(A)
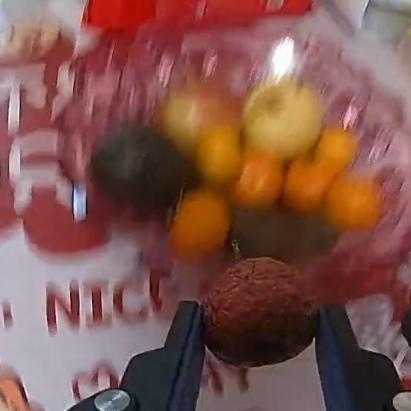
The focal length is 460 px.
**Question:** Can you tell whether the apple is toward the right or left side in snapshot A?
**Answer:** right

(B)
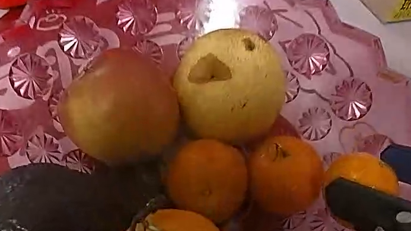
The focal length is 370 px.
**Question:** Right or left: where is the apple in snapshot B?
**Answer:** left

